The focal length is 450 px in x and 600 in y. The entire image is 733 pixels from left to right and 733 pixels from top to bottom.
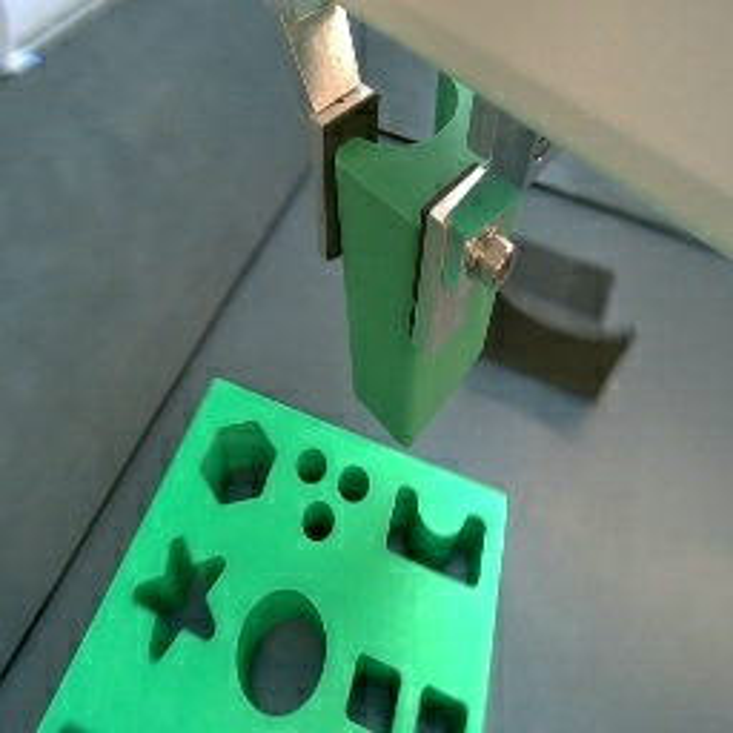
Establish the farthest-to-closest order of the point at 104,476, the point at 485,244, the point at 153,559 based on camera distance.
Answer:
the point at 104,476
the point at 153,559
the point at 485,244

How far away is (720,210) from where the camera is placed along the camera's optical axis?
56mm

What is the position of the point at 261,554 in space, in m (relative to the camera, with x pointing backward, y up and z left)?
(-0.288, -0.089, 0.062)

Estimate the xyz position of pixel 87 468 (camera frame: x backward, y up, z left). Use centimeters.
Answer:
(-33.7, -5.6, 20.5)

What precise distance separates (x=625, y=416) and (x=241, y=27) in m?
0.486

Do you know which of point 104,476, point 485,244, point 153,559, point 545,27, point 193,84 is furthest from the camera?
point 193,84

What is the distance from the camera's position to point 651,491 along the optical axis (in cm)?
37.1

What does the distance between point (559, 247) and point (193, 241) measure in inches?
15.58

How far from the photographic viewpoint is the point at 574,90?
6.1 centimetres

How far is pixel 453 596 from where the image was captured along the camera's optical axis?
279mm

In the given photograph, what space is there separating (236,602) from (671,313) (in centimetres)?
47.2

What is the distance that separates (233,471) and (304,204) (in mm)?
268

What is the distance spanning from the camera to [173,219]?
1.337ft

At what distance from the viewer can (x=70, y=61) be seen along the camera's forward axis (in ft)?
1.133

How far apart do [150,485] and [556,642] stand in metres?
0.320

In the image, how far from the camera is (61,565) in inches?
12.56

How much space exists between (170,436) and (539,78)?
37.4cm

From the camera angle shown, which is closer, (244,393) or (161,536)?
(161,536)

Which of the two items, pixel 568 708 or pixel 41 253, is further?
pixel 41 253

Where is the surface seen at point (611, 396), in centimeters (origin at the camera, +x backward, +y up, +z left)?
(-41.4, -1.9, -23.6)

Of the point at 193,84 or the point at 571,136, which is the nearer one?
the point at 571,136

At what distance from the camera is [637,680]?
1.001 ft

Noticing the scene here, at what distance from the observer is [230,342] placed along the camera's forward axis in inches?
16.93
